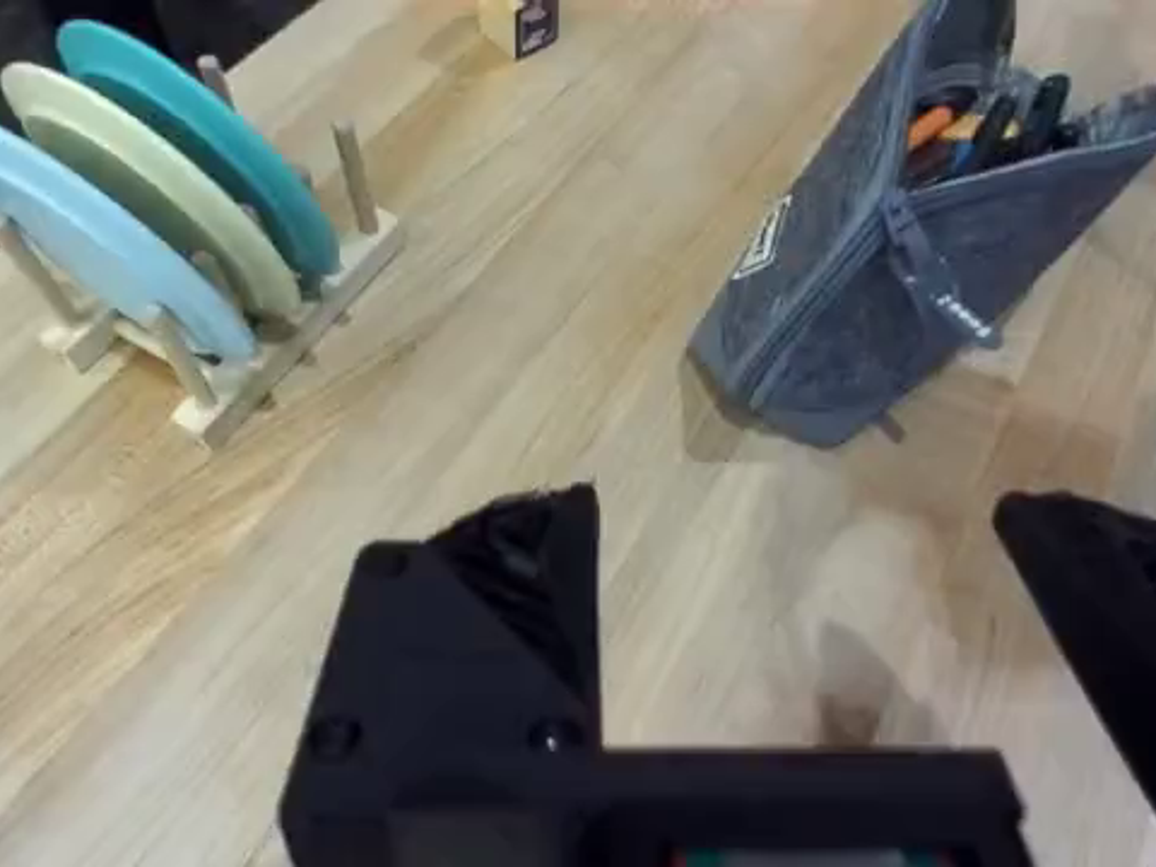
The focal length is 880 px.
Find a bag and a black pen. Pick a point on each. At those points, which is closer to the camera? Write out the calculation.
Bag: pixel (899, 290), depth ≈ 32.0 cm
Black pen: pixel (995, 131), depth ≈ 40.1 cm
Comparison: 32.0 < 40.1
Closer: bag
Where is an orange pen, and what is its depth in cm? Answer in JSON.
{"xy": [935, 126], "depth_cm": 40.9}
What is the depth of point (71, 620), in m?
0.302
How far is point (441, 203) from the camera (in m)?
0.409
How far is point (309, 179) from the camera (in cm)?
38.6
